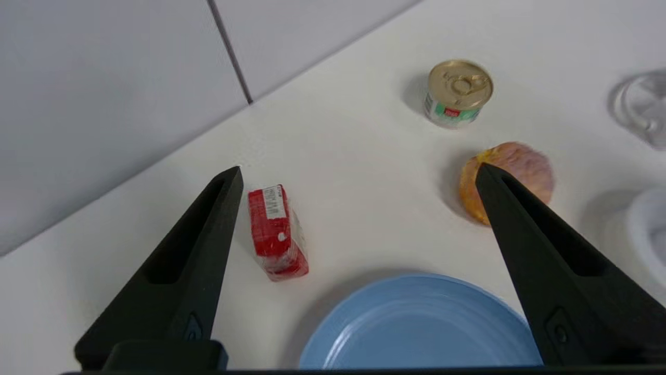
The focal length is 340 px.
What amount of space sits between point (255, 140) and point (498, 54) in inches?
12.38

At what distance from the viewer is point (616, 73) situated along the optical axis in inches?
15.30

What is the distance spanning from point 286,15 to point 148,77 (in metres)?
0.152

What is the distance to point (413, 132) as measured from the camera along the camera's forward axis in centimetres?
36.7

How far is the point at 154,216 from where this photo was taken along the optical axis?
1.102 feet

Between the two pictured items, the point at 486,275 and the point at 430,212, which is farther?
the point at 430,212

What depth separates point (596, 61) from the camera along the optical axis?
1.308 ft

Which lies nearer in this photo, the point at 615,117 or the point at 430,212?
the point at 430,212

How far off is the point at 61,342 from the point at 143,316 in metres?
0.314

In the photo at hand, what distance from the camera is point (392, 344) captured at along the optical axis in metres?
0.268

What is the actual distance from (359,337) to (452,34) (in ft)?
1.260

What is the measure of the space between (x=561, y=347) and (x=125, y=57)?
1.126ft

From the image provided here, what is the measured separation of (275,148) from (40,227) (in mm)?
251

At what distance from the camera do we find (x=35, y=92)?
258mm

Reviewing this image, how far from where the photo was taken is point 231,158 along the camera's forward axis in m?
0.363

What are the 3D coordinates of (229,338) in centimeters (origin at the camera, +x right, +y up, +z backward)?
(-9.1, -12.3, -28.1)

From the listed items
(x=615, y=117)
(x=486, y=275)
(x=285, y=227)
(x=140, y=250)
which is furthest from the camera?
(x=615, y=117)

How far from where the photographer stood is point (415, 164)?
0.348 m

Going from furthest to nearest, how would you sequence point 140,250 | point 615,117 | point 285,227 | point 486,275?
point 615,117 > point 140,250 > point 486,275 > point 285,227

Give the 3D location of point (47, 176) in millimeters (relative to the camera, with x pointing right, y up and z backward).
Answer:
(-270, 15, -308)

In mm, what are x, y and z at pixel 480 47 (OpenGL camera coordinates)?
(180, 183, -421)

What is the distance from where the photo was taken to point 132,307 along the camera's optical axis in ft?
0.226

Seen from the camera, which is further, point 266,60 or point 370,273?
point 266,60
